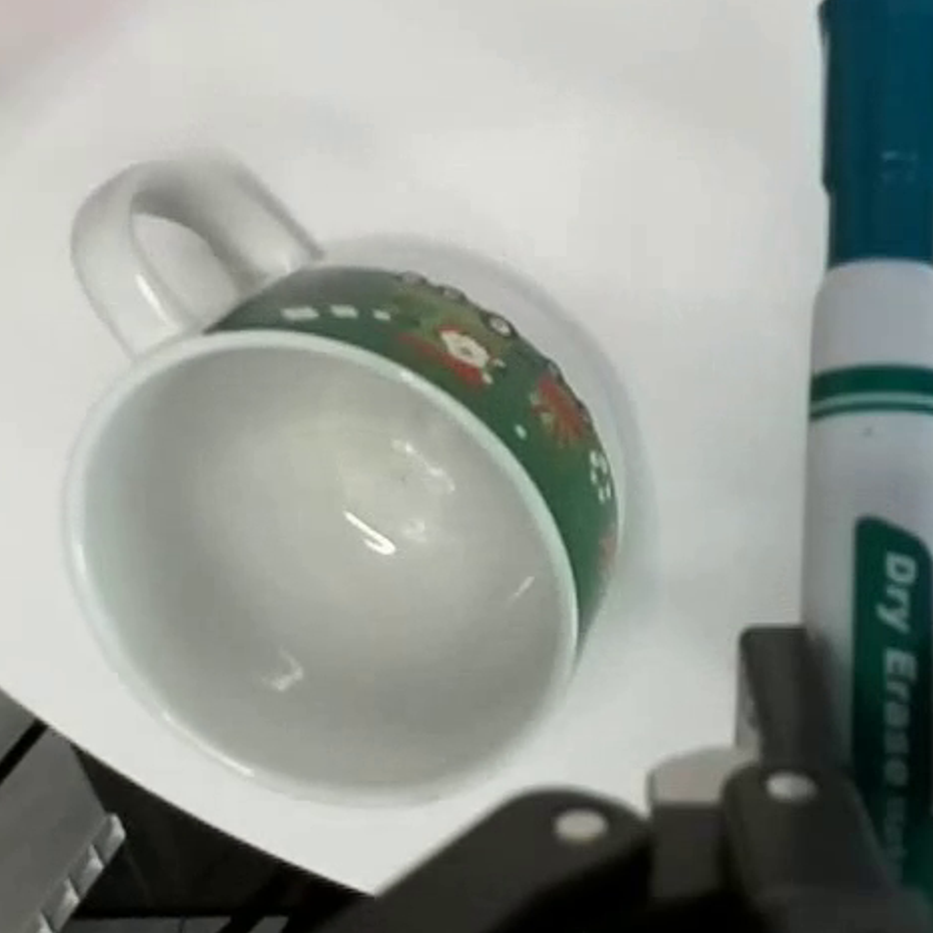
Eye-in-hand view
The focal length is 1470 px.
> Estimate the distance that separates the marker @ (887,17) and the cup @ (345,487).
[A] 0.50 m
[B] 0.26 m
B
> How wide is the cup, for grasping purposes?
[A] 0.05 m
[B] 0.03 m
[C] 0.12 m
C
